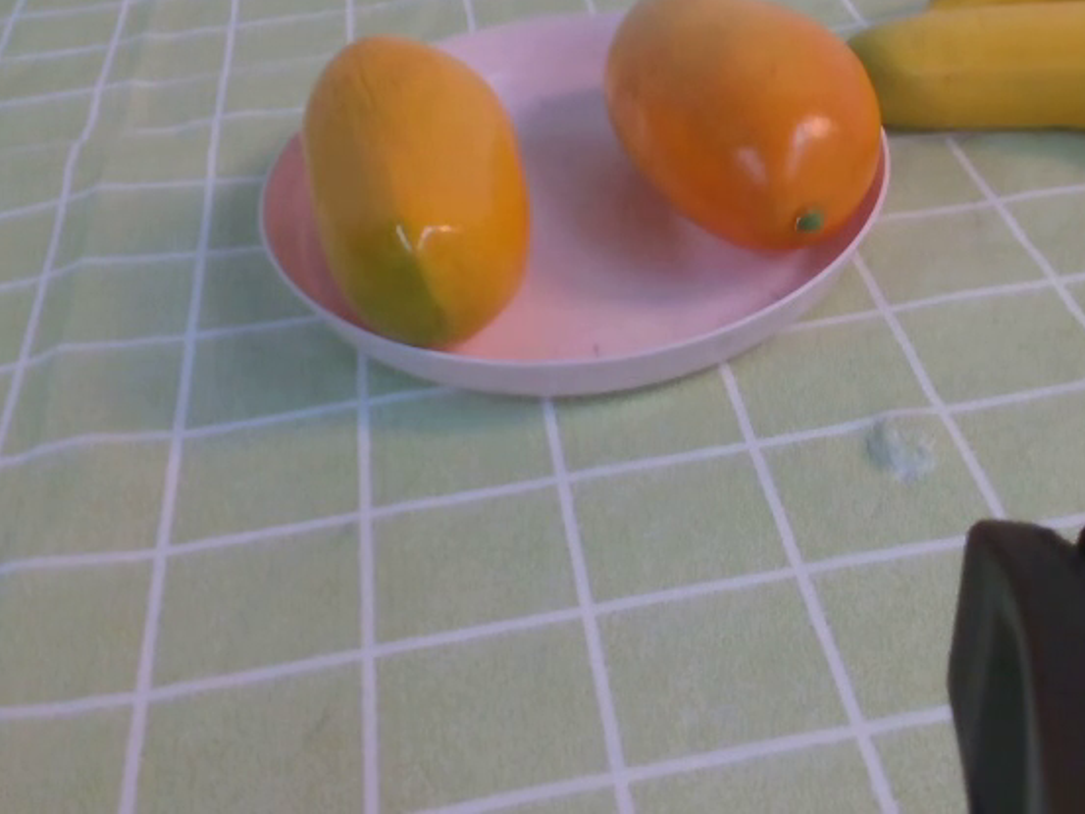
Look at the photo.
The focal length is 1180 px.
If the bananas tows the fruits behind it, which way is the pair heading in the image, left or right? Right.
If the fruits were turned to face away from the bananas, which way would it face in the image, right or left? Left.
